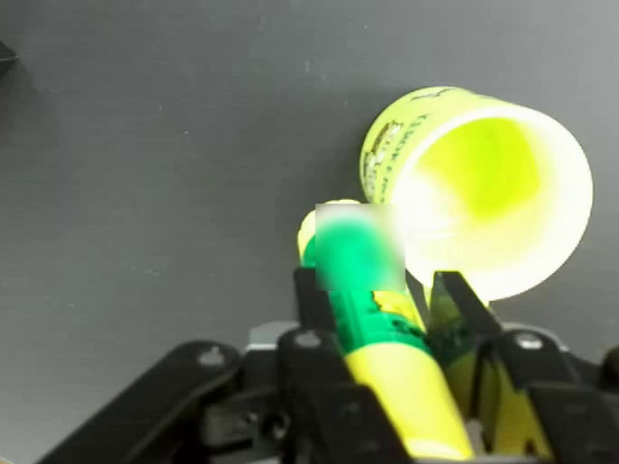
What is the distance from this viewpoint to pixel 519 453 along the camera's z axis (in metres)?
0.110

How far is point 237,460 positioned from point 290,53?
0.275 meters

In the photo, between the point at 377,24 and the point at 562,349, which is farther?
the point at 377,24

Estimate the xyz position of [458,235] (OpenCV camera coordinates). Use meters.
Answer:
(0.081, 0.002, 0.369)

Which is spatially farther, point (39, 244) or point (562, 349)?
point (39, 244)

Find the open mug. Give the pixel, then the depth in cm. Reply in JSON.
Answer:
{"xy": [485, 184], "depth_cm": 37.4}

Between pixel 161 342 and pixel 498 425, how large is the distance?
308mm

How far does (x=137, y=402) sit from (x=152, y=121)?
0.914 feet

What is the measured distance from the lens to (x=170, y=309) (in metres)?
0.399

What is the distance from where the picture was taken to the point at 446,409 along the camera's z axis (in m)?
0.128

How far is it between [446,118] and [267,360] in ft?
0.593

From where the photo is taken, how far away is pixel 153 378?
112 millimetres

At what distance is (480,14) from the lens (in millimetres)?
359

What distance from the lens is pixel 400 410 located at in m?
0.124

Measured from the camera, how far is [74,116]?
1.174 ft

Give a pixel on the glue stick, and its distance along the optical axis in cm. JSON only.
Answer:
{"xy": [405, 396], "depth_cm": 12.7}

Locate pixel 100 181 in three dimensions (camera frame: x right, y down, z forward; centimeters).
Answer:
(-12.0, -2.9, 37.1)

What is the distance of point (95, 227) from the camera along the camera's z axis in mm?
379

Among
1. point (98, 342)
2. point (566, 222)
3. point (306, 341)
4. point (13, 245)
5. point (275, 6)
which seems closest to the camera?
point (306, 341)
